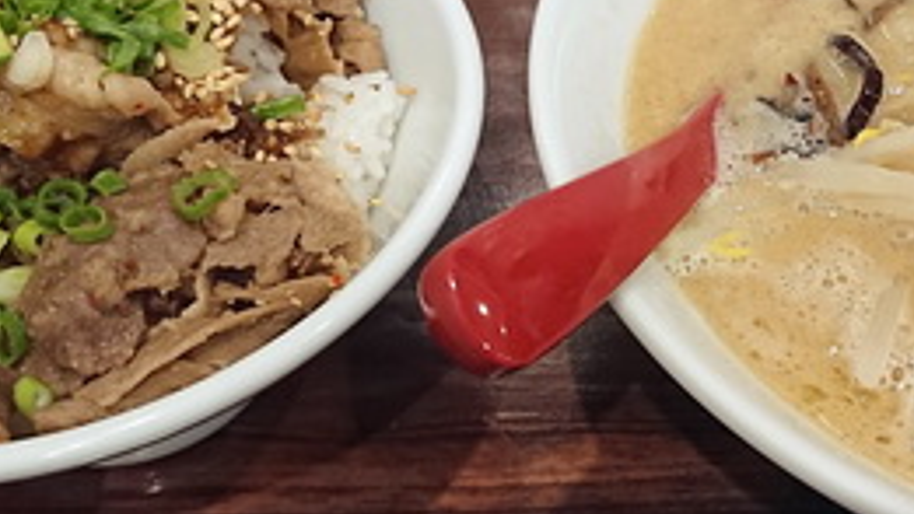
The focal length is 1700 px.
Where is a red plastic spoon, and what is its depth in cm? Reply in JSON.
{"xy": [562, 253], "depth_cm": 27.8}
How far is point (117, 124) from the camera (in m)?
0.32
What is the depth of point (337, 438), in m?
0.32
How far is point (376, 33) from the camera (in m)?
0.35
